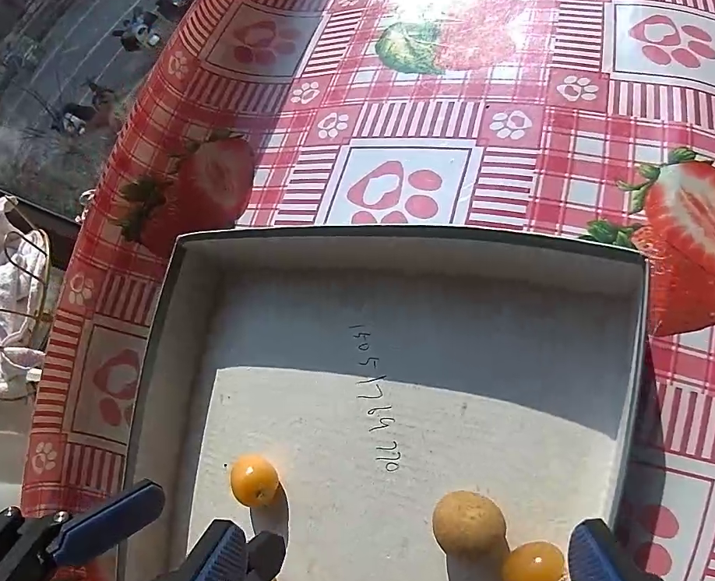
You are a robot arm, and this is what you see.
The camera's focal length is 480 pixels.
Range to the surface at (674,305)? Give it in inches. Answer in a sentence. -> The camera is 6.1 inches from the surface at (674,305).
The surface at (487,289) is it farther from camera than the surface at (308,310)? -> no
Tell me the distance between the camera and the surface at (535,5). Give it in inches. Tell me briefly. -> Roughly 9.2 inches from the viewpoint.
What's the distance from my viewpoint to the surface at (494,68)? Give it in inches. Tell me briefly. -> Looks like 9.0 inches.
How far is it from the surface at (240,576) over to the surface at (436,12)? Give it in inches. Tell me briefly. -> Somewhere around 11.9 inches.
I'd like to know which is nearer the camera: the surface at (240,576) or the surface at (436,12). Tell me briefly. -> The surface at (240,576), it seems.
